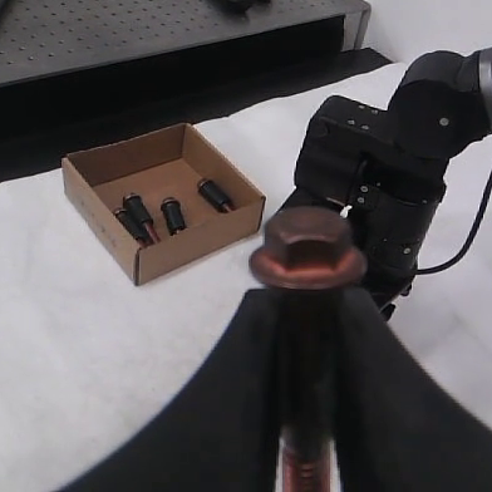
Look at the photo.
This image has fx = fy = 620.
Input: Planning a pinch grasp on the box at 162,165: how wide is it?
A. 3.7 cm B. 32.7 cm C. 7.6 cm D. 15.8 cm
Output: D
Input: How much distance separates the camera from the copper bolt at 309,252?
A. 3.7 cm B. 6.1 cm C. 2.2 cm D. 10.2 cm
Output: D
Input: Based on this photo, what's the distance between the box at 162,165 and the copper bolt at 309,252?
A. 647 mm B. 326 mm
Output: A
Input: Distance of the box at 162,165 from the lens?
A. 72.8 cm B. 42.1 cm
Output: A
